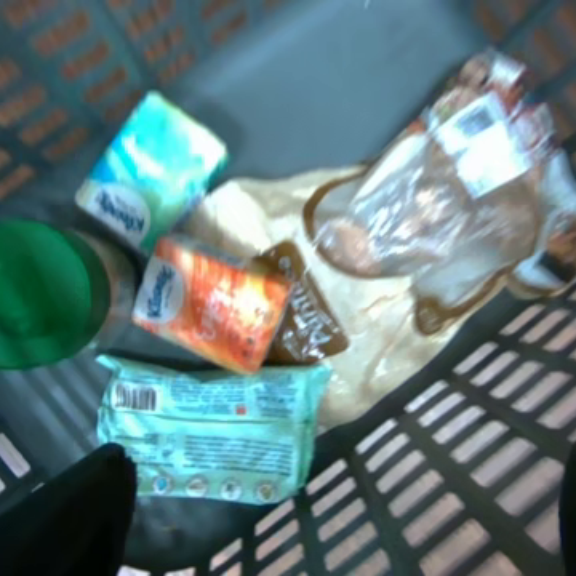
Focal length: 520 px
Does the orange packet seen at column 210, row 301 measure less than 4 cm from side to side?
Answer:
nope
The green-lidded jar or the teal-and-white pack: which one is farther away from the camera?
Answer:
teal-and-white pack
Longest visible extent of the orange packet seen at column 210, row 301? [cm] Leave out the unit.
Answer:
7.7
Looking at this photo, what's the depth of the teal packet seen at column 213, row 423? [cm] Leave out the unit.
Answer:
28.5
